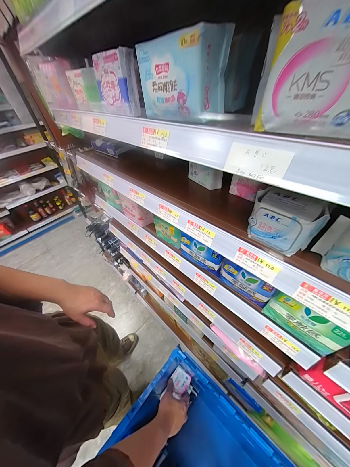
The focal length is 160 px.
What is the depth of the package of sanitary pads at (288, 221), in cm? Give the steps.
Endpoints: (255, 197), (328, 221)
Real span ≈ 11.2 cm
Span in pixels = √((328 − 255)² + (221 − 197)²) = 77 px
Depth = focal length × real span / span in pixels = 160 × 11.2 / 77 = 23.3 cm
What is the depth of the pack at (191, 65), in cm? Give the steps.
Endpoints: (135, 52), (229, 52)
Real span ≈ 12.6 cm
Span in pixels = 229 − 135 = 94 px
Depth = focal length × real span / span in pixels = 160 × 12.6 / 94 = 21.4 cm
